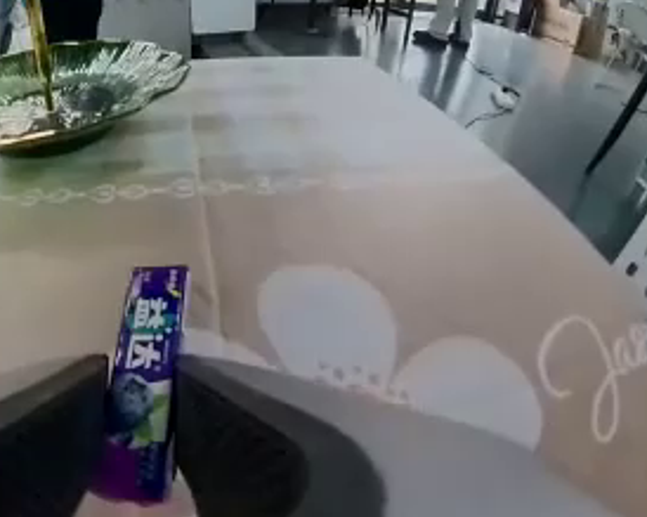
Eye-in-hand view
### Tell me the distance from the viewpoint to pixel 116,225. Measure in metres.
0.171 m

### If I drew a straight line from pixel 55,270 to pixel 284,109, how long would it be, in metres?
0.245 m

### Using depth, how far is pixel 360,168 from pixel 378,180, in metres?
0.017 m

### Which is nearer to the camera, would you say: pixel 378,180 or pixel 204,310?
pixel 204,310

### how much further back is pixel 440,53 compared to pixel 284,109
Measure in metres.
2.387 m

### I wonder if pixel 55,270 is further away from the camera than pixel 360,168. (yes/no)
no

